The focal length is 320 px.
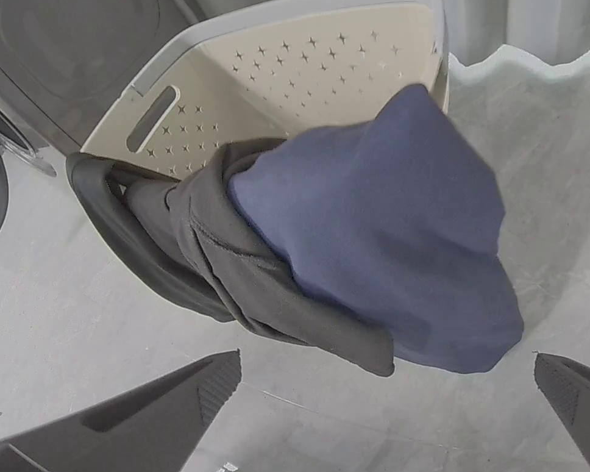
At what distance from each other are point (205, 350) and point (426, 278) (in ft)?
1.701

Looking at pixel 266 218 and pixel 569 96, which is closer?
pixel 266 218

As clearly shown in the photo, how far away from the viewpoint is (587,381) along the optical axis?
6.0 centimetres

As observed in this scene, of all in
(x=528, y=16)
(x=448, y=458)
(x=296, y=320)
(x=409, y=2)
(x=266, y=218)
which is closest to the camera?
(x=266, y=218)

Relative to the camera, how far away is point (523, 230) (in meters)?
0.411

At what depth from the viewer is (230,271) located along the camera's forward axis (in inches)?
7.62

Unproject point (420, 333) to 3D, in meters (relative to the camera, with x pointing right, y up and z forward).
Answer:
(0.089, -0.074, 0.218)

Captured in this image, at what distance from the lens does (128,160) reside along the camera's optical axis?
1.280ft

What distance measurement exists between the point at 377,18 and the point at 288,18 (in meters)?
0.115

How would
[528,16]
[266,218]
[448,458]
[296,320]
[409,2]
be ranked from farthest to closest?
[528,16] > [448,458] > [409,2] > [296,320] > [266,218]

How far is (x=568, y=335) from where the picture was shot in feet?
1.052

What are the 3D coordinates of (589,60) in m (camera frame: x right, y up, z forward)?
(0.649, 0.397, 0.443)

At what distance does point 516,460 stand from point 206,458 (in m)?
0.477

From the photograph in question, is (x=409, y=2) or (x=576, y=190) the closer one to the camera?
(x=409, y=2)

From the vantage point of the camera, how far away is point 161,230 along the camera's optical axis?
0.288 m

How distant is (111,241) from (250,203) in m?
0.256

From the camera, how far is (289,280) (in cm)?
18.0

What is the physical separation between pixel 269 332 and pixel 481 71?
28.43 inches

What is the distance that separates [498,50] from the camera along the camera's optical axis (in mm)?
558

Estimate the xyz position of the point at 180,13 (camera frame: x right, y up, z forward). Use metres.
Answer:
(-0.282, 0.474, 0.607)

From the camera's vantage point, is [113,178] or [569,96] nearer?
[113,178]

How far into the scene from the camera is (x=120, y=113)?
0.375 m

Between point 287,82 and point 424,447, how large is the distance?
1.773 feet
